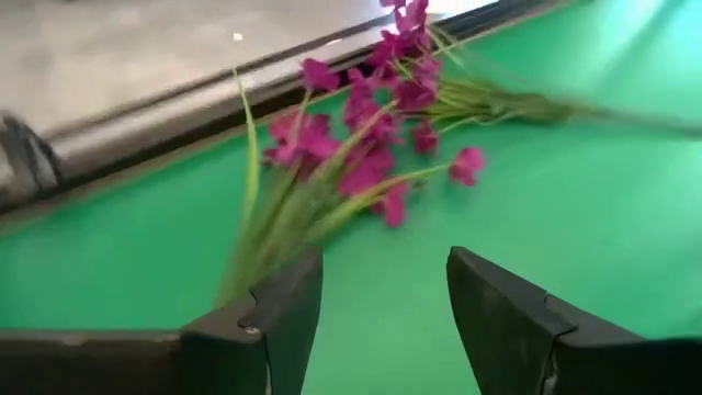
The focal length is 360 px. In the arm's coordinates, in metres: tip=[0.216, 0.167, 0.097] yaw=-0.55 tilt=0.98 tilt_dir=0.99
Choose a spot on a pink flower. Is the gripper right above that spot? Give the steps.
Pink flower: pixel (468, 164)
Going straight down, the gripper lands at: (366, 357)
Gap right in the image ~ 0.084 m
Gap up in the image ~ 0.141 m
Image right, in the arm's axes = (cos(yaw), sin(yaw)) = (cos(-0.55), sin(-0.55)) = (0.853, -0.523)
Image up, in the arm's axes = (-sin(yaw), cos(yaw)) = (0.523, 0.853)
Move = gap right * image right + gap up * image up = 0.084 * (0.853, -0.523) + 0.141 * (0.523, 0.853) = (0.145, 0.076) m
New position = tip + move = (0.216, 0.167) + (0.145, 0.076) = (0.361, 0.243) m
Distance to move = sqrt(0.145**2 + 0.076**2) = 0.164 m
Lined up (within 0.02 m)? 0.164 >= 0.02, so no
